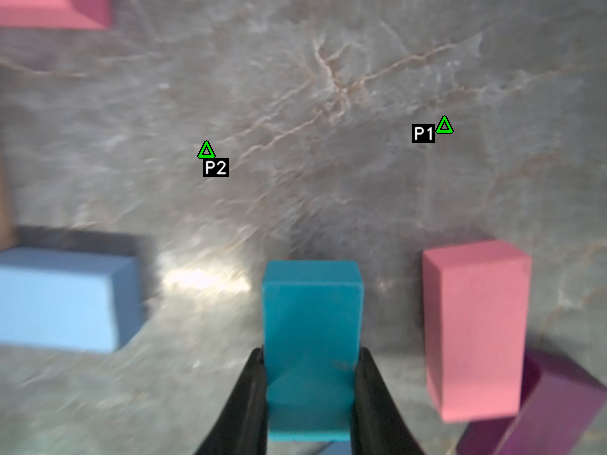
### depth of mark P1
Roughly 8.3cm

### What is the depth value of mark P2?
Roughly 8.6cm

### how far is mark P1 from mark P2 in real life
Roughly 7.9cm

